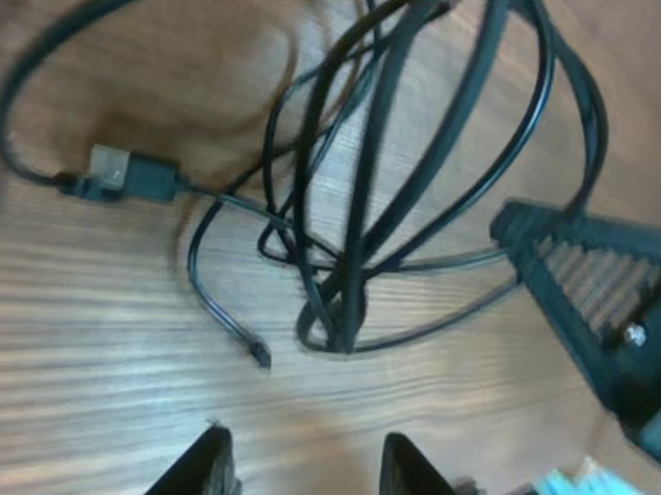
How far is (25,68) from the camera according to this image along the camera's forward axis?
162 mm

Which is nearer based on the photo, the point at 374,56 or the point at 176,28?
the point at 176,28

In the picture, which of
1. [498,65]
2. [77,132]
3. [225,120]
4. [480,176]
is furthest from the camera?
[480,176]

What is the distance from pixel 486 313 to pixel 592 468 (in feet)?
2.022

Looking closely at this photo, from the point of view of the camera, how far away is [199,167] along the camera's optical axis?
8.38 inches

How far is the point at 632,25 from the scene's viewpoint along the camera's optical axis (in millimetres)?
382

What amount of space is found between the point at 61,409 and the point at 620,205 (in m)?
0.471

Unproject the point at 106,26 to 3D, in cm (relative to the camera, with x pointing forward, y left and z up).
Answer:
(17.2, 6.9, 6.8)

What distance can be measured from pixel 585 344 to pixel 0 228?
0.194 m

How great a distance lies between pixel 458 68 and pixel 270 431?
8.55 inches

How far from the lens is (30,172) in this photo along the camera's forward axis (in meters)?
0.174

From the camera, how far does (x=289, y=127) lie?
23.2 centimetres

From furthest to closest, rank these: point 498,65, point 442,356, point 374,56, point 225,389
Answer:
point 442,356
point 498,65
point 225,389
point 374,56

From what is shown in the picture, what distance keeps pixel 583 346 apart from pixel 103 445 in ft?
0.643

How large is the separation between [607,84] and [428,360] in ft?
0.747

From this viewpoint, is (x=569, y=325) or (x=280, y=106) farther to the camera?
(x=280, y=106)

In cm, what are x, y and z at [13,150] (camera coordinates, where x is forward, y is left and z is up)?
(16.8, 9.6, 3.0)

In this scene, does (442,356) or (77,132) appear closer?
(77,132)

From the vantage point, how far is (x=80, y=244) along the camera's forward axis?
0.194 m

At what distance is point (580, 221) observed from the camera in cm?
20.0

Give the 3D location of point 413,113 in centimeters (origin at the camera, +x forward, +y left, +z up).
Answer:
(27.8, -4.0, 6.5)

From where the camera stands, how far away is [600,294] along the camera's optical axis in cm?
19.5

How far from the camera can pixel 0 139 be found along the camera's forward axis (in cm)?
16.5
